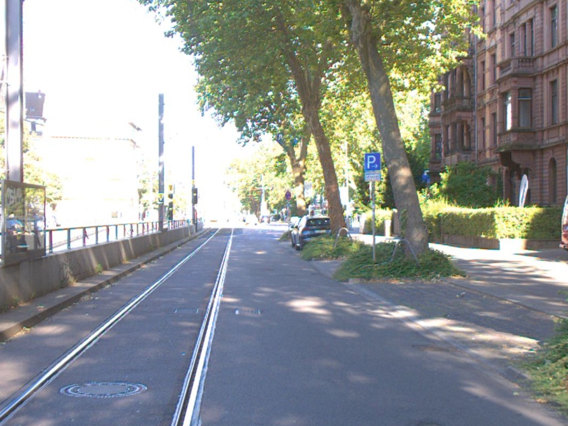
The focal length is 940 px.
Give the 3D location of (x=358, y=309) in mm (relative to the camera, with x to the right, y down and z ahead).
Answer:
(1244, 1524, 15683)

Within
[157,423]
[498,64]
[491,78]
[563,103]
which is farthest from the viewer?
[491,78]

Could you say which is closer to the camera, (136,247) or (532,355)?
(532,355)

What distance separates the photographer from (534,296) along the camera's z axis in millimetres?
16347

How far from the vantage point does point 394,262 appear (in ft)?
73.4

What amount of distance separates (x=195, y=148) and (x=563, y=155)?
1521 inches

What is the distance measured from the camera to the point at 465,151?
63.6 metres

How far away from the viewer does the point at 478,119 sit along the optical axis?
2476 inches

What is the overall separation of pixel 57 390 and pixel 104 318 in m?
5.67

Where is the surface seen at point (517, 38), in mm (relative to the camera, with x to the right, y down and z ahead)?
(13248, -9425, 53599)

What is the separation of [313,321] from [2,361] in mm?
5287

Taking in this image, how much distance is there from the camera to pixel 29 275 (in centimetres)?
1521

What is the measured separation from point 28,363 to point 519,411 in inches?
193

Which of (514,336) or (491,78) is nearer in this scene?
(514,336)

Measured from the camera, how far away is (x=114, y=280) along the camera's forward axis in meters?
21.6

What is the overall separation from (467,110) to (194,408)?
191 ft

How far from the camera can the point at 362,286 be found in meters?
20.6

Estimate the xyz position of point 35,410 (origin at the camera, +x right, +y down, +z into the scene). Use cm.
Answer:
(-197, 149, 740)

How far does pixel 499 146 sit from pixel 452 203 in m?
8.14

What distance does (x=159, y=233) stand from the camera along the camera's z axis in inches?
1616

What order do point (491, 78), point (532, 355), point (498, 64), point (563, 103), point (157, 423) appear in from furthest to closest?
point (491, 78) → point (498, 64) → point (563, 103) → point (532, 355) → point (157, 423)

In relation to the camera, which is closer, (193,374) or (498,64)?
(193,374)

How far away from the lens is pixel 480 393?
8.48 metres
